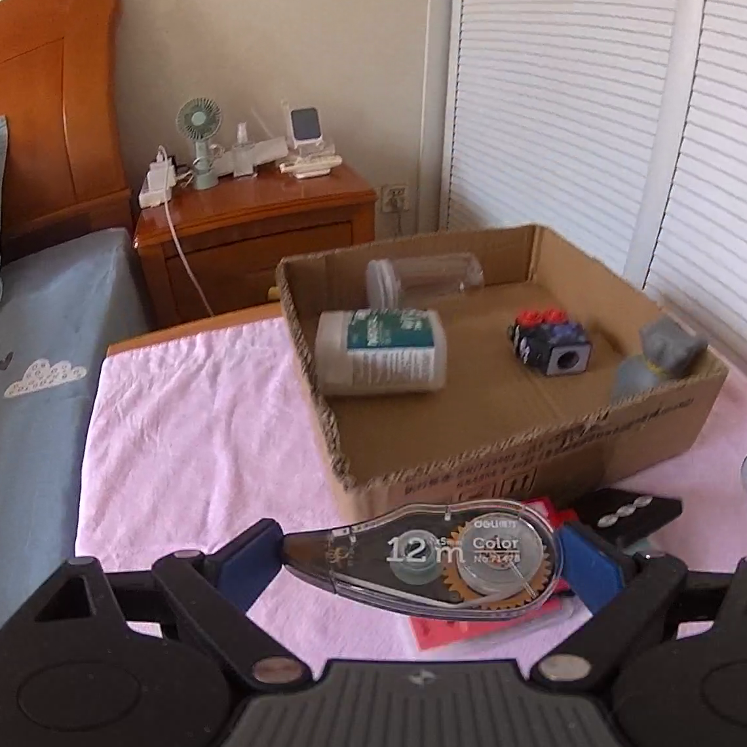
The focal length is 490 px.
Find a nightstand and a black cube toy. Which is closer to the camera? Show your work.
Nightstand: at (235, 229), depth ≈ 80.8 cm
Black cube toy: at (552, 344), depth ≈ 33.4 cm
Depths: 33.4 < 80.8
Answer: black cube toy
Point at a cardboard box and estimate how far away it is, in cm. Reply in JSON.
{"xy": [544, 451], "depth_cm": 23.5}
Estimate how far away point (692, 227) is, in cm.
59.1
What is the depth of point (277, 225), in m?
0.845
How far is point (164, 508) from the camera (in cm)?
27.6
